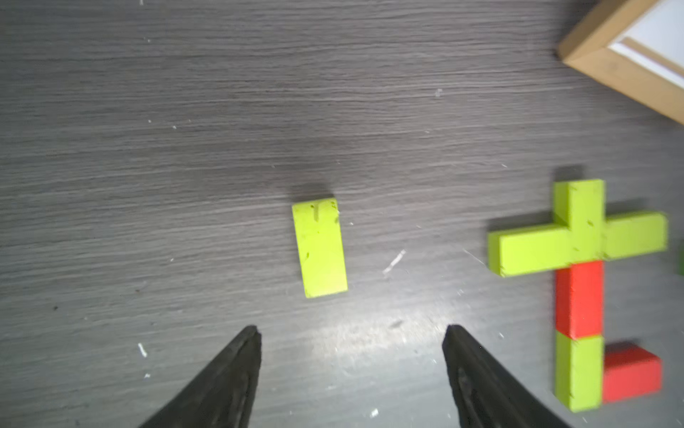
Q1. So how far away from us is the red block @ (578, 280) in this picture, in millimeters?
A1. 188mm

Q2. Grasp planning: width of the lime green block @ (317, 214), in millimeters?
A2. 29mm

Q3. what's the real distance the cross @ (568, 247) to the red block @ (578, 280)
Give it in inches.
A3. 1.1in

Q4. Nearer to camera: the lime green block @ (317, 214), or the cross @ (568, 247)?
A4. the lime green block

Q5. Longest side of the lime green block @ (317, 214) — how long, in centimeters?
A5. 6.0cm

